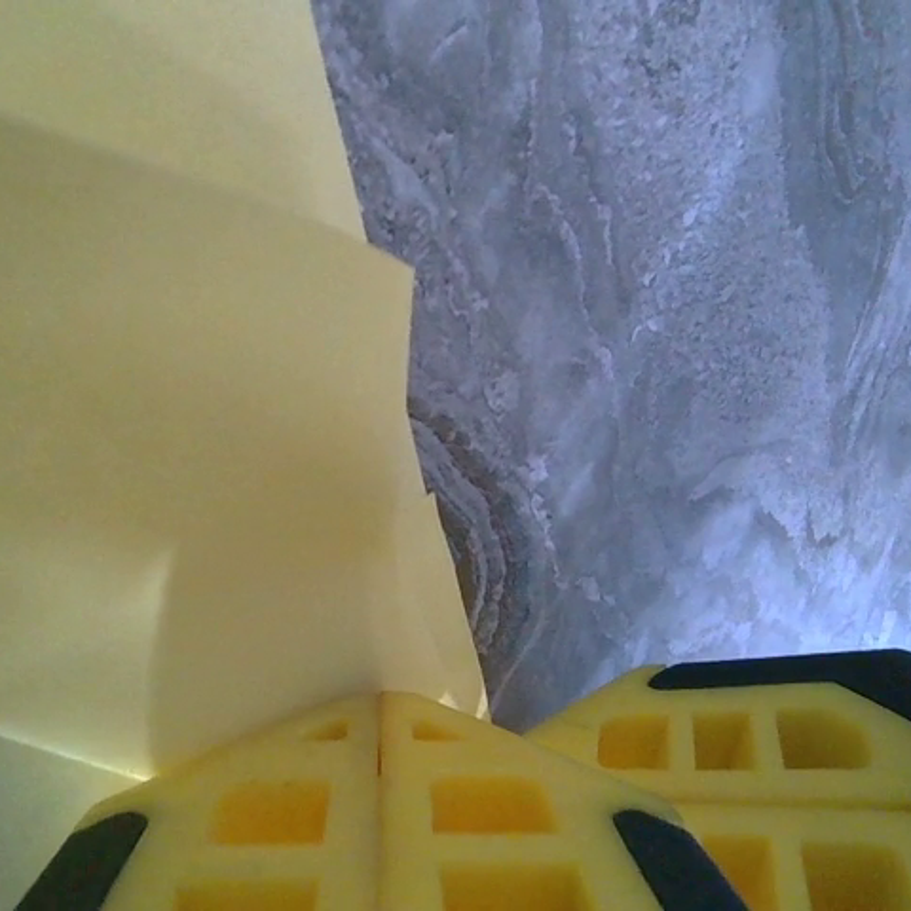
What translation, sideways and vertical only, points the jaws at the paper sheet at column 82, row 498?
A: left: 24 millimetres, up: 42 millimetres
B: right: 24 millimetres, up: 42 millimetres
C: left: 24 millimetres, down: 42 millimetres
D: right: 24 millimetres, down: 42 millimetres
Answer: A
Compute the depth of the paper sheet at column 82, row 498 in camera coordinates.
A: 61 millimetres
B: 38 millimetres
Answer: A
